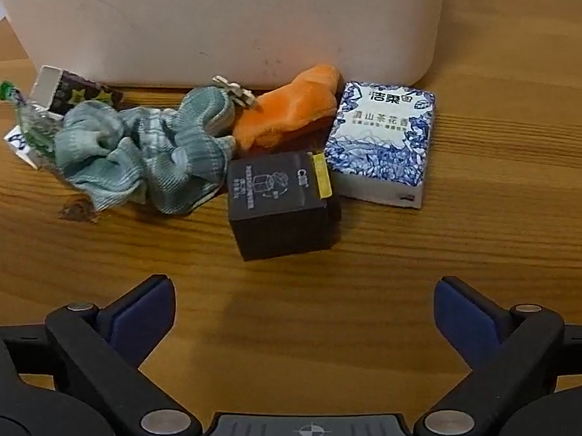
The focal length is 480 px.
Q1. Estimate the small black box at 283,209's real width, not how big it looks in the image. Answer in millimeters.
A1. 42 mm.

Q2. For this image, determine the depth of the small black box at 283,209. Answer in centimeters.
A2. 18.2 cm.

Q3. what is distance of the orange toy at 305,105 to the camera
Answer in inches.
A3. 8.7 in.

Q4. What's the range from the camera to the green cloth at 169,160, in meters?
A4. 0.206 m.

